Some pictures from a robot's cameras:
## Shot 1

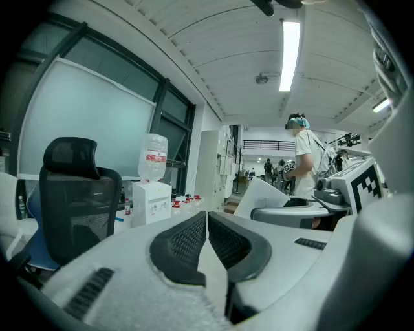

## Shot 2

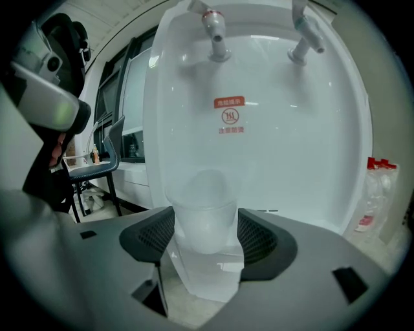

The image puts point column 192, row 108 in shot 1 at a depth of 2.2 m.
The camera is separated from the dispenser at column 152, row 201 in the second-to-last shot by 0.8 m.
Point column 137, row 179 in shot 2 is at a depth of 0.6 m.
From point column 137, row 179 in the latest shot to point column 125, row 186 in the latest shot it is 0.2 m.
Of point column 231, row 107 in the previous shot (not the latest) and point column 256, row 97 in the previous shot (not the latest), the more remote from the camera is point column 231, row 107 in the previous shot (not the latest).
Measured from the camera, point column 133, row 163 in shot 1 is 1.2 m away.
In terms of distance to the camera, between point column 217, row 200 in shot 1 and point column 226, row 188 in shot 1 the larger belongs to point column 226, row 188 in shot 1.
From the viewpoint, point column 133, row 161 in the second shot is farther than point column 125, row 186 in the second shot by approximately 0.3 m.
